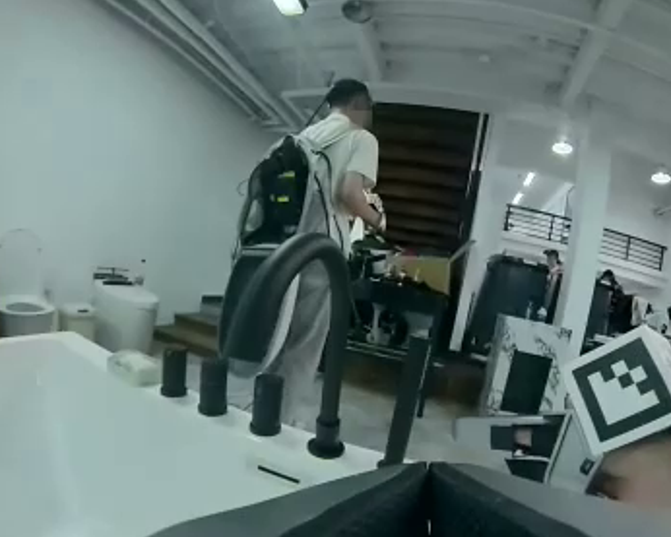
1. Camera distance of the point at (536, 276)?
273.1cm
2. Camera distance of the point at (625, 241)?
675.3cm
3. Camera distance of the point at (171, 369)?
61.3cm
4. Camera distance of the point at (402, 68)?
327.6cm
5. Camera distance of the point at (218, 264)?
457.5cm
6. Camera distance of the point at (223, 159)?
428.4cm
